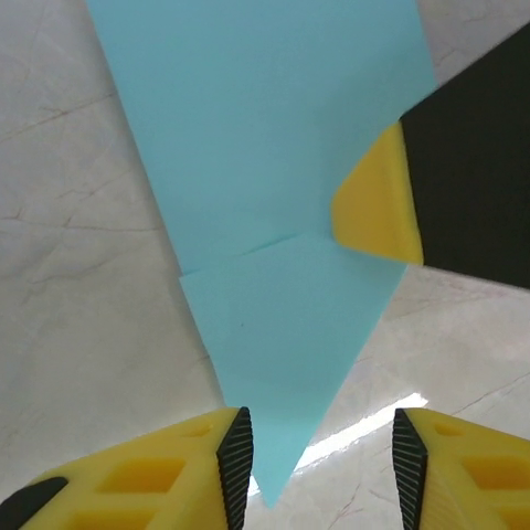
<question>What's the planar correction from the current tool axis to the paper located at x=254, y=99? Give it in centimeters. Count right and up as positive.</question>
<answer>[-2.6, 5.7]</answer>
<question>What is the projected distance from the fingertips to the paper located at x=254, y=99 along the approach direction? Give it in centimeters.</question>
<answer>11.5</answer>
